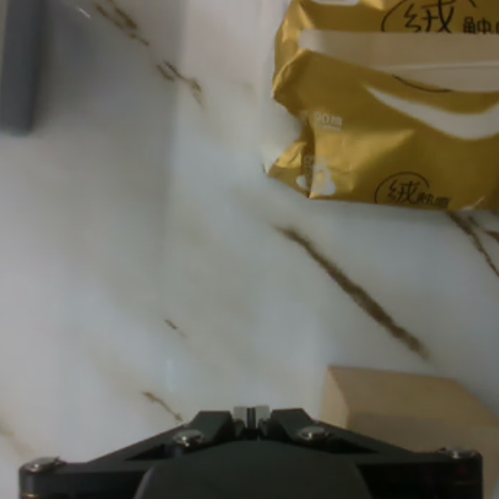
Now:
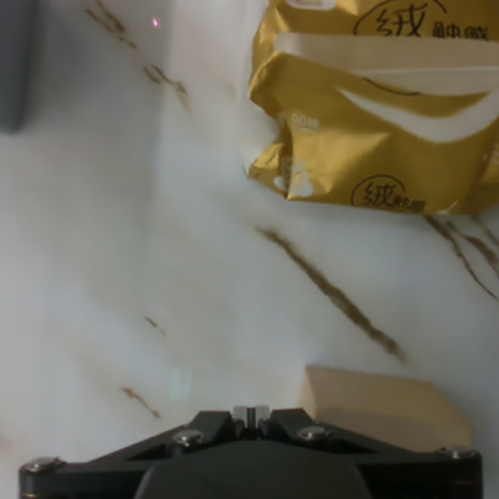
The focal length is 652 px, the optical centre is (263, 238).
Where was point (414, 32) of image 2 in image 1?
[444, 28]
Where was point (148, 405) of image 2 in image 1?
[170, 409]
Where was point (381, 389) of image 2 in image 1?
[406, 388]
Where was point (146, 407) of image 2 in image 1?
[168, 410]
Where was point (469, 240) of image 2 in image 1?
[490, 235]
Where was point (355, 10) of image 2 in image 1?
[380, 5]
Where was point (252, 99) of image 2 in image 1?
[275, 98]
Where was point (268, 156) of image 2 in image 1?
[290, 156]
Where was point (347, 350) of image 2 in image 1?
[369, 348]
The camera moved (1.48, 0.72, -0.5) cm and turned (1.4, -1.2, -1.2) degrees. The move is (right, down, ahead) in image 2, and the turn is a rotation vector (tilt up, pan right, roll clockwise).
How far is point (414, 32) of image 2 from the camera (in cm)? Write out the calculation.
Same point in image 1: (444, 28)
Lens distortion: small
Corrected for the turn = (444, 28) rotated by (-1.4, 1.2, 1.2) degrees = (462, 48)
Parallax in x = 462 - 414 = 48 px
Pixels from centre = 462 - 263 = 199 px
Depth = (focal length * move right - pixels from centre * move ahead) / parallax = (652 * 1.48 - 199 * (-0.5)) / 48 = (964.96 - (-99.5)) / 48 = 1064.46 / 48 = 22.2 cm
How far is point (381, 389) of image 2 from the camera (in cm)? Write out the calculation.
Same point in image 1: (406, 388)
Lens distortion: small
Corrected for the turn = (406, 388) rotated by (-1.4, 1.2, 1.2) degrees = (418, 409)
Parallax in x = 418 - 381 = 37 px
Pixels from centre = 418 - 263 = 155 px
Depth = (focal length * move right - pixels from centre * move ahead) / parallax = (652 * 1.48 - 155 * (-0.5)) / 37 = (964.96 - (-77.5)) / 37 = 1042.46 / 37 = 28.2 cm
